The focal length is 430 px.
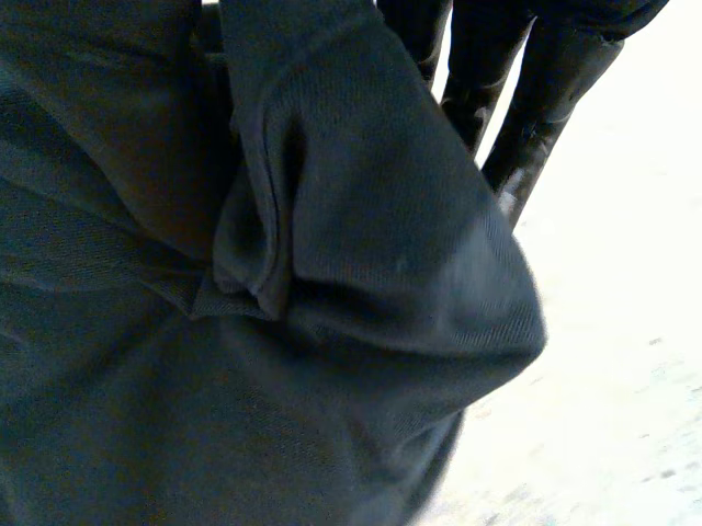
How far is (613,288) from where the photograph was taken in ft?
1.546

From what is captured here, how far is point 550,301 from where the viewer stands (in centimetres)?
47.5

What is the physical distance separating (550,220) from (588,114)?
14.0 centimetres

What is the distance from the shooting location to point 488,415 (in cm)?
46.1

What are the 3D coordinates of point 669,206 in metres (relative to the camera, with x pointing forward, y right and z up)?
(0.480, 0.362, 0.060)

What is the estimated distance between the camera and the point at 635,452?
0.440 metres

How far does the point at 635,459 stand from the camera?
43.9 cm

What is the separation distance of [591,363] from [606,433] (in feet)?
0.236

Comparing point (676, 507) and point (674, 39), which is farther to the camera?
point (674, 39)

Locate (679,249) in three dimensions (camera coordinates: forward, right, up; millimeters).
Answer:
(472, 366, 11)

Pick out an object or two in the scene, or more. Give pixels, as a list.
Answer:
- dark cloth (275, 330)

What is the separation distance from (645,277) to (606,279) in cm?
4.2

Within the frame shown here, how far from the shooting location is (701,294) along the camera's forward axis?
1.510ft

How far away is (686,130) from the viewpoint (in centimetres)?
49.2

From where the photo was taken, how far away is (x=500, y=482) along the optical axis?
449mm

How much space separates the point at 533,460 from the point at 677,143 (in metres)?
0.393
